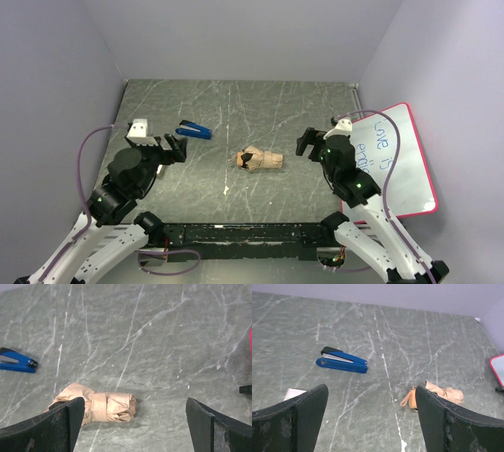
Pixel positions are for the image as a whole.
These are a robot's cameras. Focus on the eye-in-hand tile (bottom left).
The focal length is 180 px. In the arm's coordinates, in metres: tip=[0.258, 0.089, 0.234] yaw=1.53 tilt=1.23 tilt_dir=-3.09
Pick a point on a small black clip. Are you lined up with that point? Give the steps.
Small black clip: at (247, 389)
Spot straight below the gripper: (166, 425)
Error right in the image ~ 0.152 m
Error up in the image ~ 0.057 m
Image right, in the arm's axes = (cos(yaw), sin(yaw)) = (cos(1.53), sin(1.53)) = (0.041, 0.999)
Image up, in the arm's axes = (-sin(yaw), cos(yaw)) = (-0.999, 0.041)
Move = error right * image right + error up * image up = 0.152 * (0.041, 0.999) + 0.057 * (-0.999, 0.041) = (-0.051, 0.154) m
Target = tip + move = (0.258, 0.089) + (-0.051, 0.154) = (0.207, 0.243) m
Distance to move = sqrt((-0.051)**2 + 0.154**2) = 0.162 m
Lined up (within 0.02 m)? 0.162 >= 0.02, so no
